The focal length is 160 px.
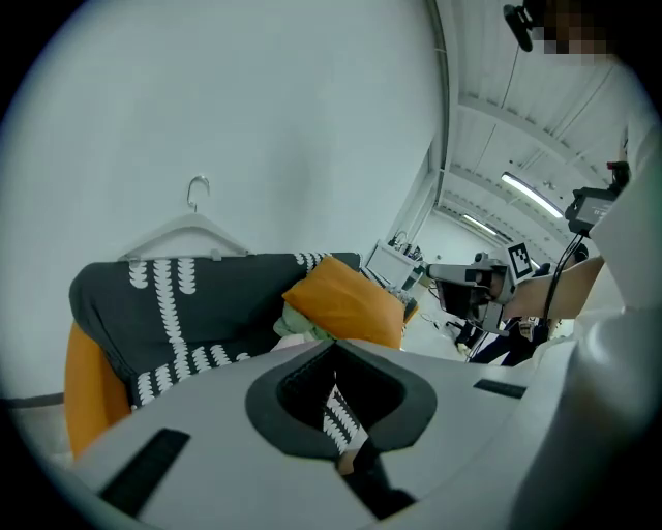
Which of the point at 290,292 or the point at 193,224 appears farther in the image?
the point at 290,292

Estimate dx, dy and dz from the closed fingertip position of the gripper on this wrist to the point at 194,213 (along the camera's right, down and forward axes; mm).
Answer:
(-341, -180, 190)

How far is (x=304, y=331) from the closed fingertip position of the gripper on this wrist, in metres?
0.546

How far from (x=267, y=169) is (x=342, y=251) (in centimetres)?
75.5

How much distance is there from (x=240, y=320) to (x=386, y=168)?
1.159 meters

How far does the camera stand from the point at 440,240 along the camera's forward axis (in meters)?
4.466

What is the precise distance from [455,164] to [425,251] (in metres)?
3.009

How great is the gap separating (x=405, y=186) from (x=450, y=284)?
1.509 metres

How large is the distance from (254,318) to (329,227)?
0.554 m

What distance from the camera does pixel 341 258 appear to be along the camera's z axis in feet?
3.427

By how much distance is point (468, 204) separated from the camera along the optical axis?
3447mm

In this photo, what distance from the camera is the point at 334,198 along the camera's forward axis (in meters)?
0.703

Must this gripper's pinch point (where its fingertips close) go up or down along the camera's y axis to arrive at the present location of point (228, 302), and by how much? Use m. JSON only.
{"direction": "down", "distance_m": 0.063}

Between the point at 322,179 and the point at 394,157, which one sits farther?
the point at 394,157

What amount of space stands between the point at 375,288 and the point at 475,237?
580.7 cm

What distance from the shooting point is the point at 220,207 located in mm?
352

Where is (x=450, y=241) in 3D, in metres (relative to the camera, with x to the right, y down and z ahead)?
(3.867, -0.772, 4.336)

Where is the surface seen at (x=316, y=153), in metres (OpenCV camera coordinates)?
(-0.055, -0.397, 0.484)

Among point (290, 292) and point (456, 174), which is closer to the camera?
point (290, 292)

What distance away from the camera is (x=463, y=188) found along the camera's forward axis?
9.722 ft

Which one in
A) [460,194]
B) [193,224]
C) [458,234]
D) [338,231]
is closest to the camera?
[193,224]

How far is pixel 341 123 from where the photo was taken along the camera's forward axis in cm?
47.1

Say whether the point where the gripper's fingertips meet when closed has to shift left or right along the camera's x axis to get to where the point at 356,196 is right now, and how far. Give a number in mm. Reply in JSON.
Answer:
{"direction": "right", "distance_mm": 132}

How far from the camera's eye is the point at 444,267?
21.5cm

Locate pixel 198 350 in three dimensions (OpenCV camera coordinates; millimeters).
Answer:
(-411, 262, 358)

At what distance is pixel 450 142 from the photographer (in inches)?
59.96

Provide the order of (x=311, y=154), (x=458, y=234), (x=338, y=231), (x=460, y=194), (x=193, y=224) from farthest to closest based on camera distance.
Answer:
(x=458, y=234)
(x=460, y=194)
(x=338, y=231)
(x=311, y=154)
(x=193, y=224)
